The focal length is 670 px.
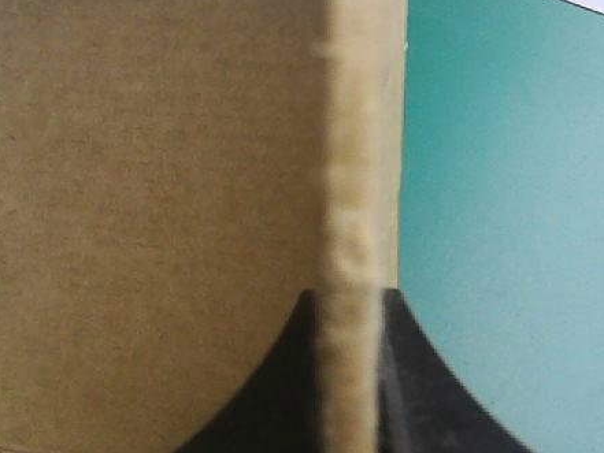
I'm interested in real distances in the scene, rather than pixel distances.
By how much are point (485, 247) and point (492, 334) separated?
54mm

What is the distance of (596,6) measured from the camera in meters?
0.456

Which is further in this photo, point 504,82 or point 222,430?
point 504,82

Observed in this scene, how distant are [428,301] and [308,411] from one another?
0.331 metres

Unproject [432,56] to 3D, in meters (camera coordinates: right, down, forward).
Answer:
(0.094, -0.123, 0.476)

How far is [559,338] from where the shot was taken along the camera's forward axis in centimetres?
38.3

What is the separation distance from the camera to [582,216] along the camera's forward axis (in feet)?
1.341

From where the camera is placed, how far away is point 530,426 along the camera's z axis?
1.208ft

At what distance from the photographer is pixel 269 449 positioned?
0.245 ft

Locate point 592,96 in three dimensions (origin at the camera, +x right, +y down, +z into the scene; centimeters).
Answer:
(19.5, -8.7, 44.1)

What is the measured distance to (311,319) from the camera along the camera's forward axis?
0.351 feet

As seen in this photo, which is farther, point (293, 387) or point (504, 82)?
point (504, 82)

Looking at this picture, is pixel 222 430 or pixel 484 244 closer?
pixel 222 430

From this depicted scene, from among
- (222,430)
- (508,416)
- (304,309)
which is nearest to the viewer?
(222,430)

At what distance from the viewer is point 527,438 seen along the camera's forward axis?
36.6 centimetres

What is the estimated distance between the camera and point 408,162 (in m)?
0.445

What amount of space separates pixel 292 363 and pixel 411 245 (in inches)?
13.17

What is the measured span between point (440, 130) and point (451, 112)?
0.054ft

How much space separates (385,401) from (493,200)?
1.172 ft

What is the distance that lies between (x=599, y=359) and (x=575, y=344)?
14mm

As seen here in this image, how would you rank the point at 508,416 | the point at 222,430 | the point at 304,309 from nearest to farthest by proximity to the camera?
the point at 222,430 → the point at 304,309 → the point at 508,416

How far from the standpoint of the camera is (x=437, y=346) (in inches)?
15.49

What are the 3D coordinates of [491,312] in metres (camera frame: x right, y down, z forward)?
(0.110, 0.050, 0.396)
